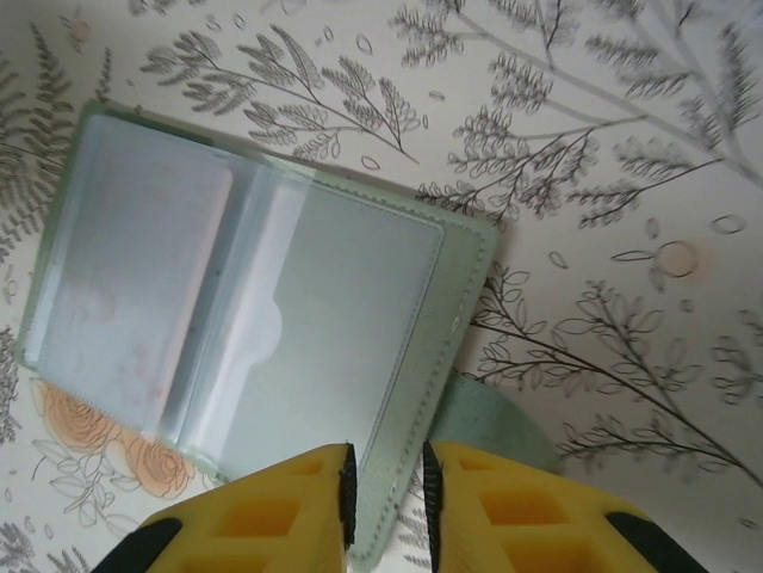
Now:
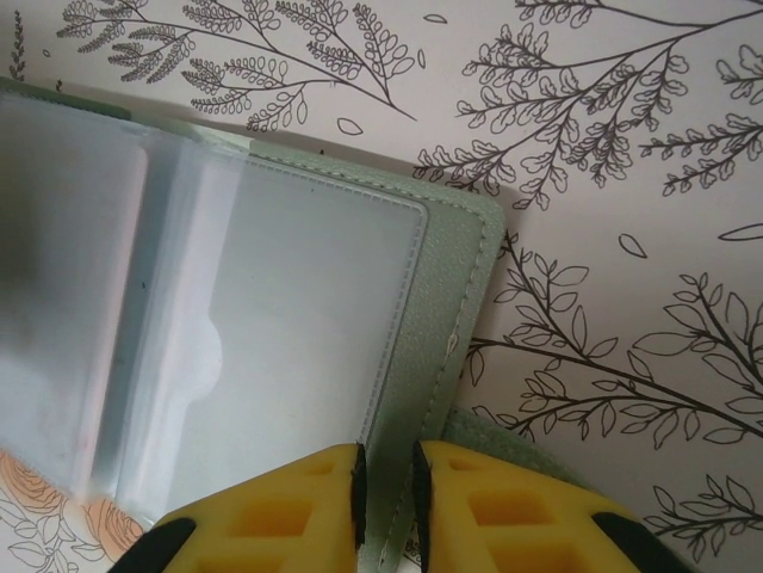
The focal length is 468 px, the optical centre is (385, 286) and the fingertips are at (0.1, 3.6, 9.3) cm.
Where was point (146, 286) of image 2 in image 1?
[219, 274]
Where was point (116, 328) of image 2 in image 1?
[194, 305]
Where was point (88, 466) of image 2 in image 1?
[160, 410]
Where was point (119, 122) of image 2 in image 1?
[211, 149]
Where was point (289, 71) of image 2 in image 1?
[328, 119]
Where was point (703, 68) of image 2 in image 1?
[607, 148]
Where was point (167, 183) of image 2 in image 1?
[243, 196]
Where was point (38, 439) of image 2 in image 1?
[114, 389]
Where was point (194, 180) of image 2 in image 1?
[268, 197]
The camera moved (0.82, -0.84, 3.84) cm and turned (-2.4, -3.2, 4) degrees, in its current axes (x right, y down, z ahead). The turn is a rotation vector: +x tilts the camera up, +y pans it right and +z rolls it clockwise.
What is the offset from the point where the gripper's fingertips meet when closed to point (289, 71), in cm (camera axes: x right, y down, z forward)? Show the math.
Same point in image 1: (328, 119)
Lens distortion: small
With the camera's turn undone = (328, 119) rotated by (2.4, 3.2, -4) degrees = (341, 101)
Parallax in x = 341 - 289 = 52 px
Pixels from centre = 341 - 385 = -44 px
Depth = (focal length * move right - pixels from centre * move ahead) / parallax = (468 * 0.82 - (-44) * 3.84) / 52 = (383.76 - (-168.96)) / 52 = 552.72 / 52 = 10.6 cm
Right of the camera = (x - centre x) * depth / focal length = (289 - 385) * 10.6 / 468 = -2.2 cm
Down from the camera = (y - centre y) * depth / focal length = (71 - 286) * 10.6 / 468 = -4.9 cm
Offset = (right, down, depth) - fingertips = (-2.2, -4.9, 10.6) - (0.1, 3.6, 9.3) = (-2.3, -8.5, 1.3) cm
Between the fingers? no
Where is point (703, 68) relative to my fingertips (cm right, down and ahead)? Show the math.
Same point in image 1: (607, 148)
Lens distortion: small
With the camera's turn undone = (607, 148) rotated by (2.4, 3.2, -4) degrees = (632, 105)
Parallax in x = 632 - 703 = -71 px
Pixels from centre = 632 - 385 = 247 px
Depth = (focal length * move right - pixels from centre * move ahead) / parallax = (468 * 0.82 - 247 * 3.84) / (-71) = (383.76 - 948.48) / (-71) = -564.72 / (-71) = 8.0 cm
Right of the camera = (x - centre x) * depth / focal length = (703 - 385) * 8.0 / 468 = 5.4 cm
Down from the camera = (y - centre y) * depth / focal length = (68 - 286) * 8.0 / 468 = -3.7 cm
Offset = (right, down, depth) - fingertips = (5.4, -3.7, 8.0) - (0.1, 3.6, 9.3) = (5.3, -7.3, -1.3) cm
Between the fingers? no
